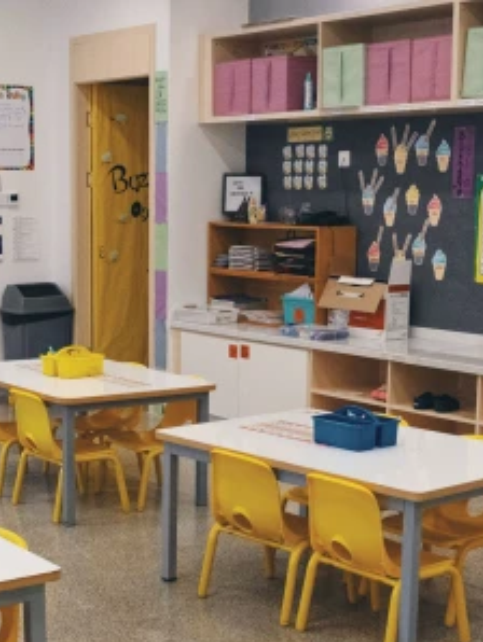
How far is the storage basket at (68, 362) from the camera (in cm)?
632.0
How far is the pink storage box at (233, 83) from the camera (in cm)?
810.2
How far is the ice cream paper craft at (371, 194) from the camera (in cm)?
773.4
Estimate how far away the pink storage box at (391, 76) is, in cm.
702.0
